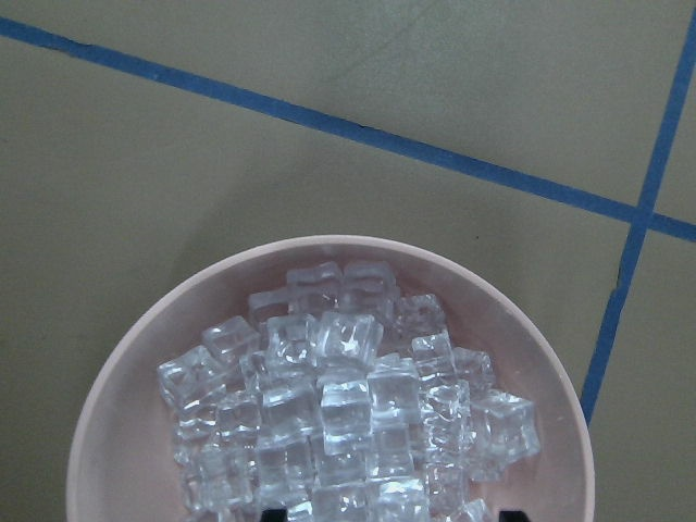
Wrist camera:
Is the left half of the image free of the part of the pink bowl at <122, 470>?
no
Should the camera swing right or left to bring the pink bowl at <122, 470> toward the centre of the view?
left
